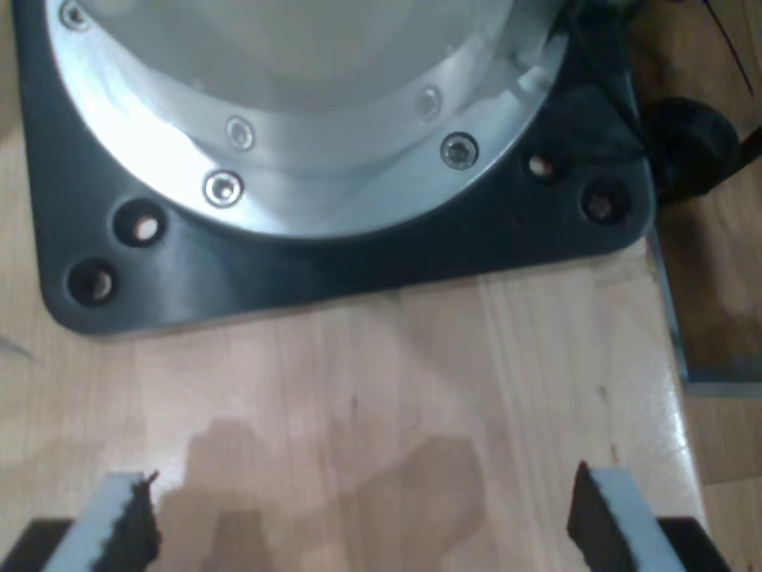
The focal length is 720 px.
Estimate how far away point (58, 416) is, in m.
0.172
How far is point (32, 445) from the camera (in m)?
0.171
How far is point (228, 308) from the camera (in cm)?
17.2
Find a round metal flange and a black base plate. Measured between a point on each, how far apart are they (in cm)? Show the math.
Round metal flange: pixel (322, 178), depth ≈ 16.3 cm
Black base plate: pixel (203, 273), depth ≈ 17.2 cm
Gap in the image plane ≈ 3.6 cm
Depth gap = 17.2 − 16.3 = 0.9 cm
Straight-line distance = √(gap in the image plane² + depth gap²) = √(3.6² + 0.9²) = 3.7 cm
